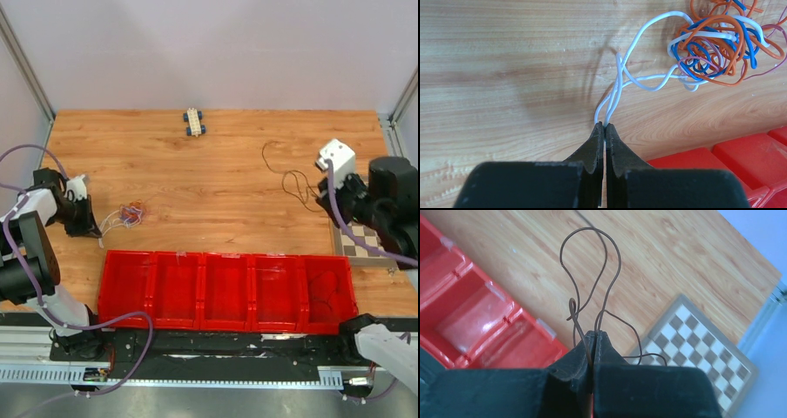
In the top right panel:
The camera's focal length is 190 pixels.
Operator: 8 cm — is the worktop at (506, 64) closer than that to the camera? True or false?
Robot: False
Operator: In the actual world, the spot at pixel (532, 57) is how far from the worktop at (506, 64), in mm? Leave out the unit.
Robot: 16
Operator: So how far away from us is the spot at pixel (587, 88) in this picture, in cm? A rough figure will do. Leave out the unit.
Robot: 15
